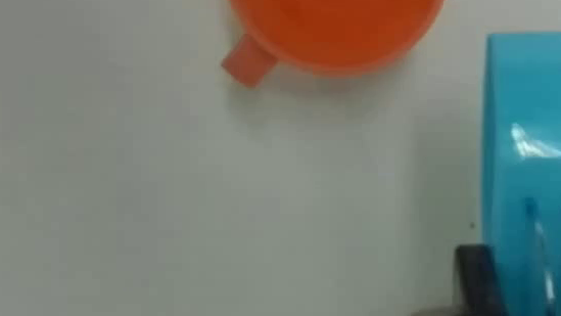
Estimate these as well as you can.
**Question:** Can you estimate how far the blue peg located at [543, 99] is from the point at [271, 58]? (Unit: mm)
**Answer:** 77

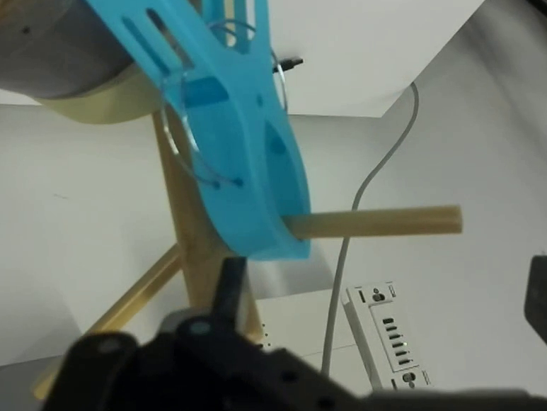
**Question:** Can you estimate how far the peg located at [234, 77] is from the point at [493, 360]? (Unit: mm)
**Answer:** 684

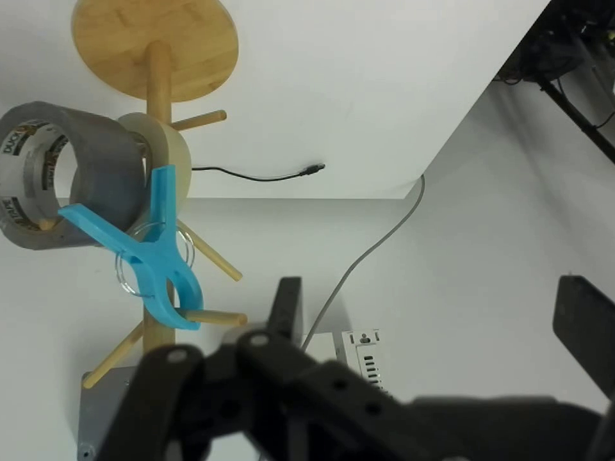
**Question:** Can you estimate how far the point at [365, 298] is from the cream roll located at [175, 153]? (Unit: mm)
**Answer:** 527

